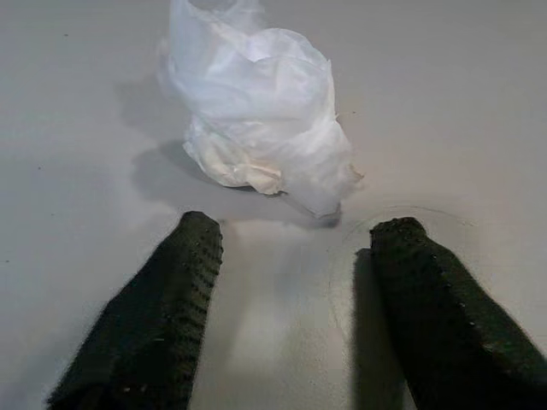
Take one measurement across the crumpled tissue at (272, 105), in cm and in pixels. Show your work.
Actual span ~ 4.3 cm
Edge pixels: (189, 128), (333, 89)
Apparent span = sqrt((333 - 189)**2 + (128 - 89)**2) = 149 px
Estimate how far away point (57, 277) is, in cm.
9.4
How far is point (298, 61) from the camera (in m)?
0.091
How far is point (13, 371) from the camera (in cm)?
7.9
